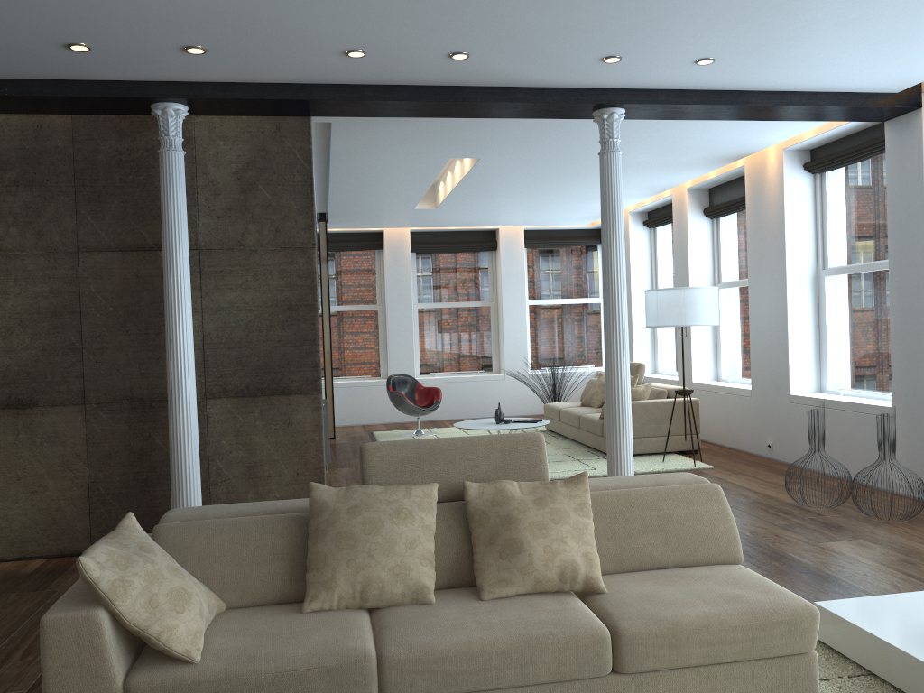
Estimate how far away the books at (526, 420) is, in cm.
849.3
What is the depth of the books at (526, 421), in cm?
847.1
